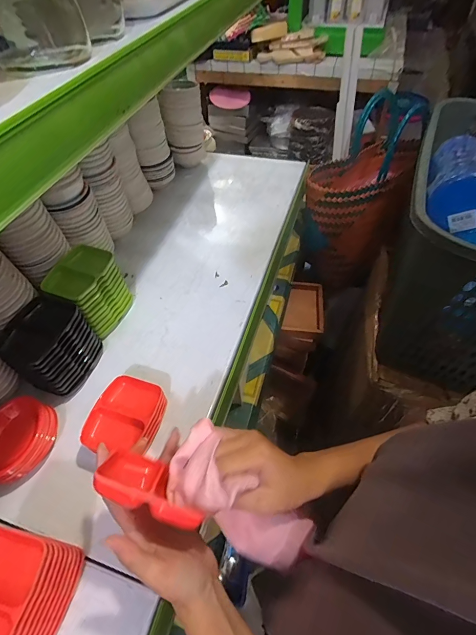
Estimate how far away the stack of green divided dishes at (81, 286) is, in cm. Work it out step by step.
Opposite edges: (60, 259), (127, 313)
Real size ≈ 13.7 cm
Apparent size = sqrt((127 - 60)^2 + (313 - 259)^2) = 86 px
Focal length ≈ 340 px
Distance from the camera = focal length * real size / apparent size = 340 * 13.7 / 86 = 54.2 cm
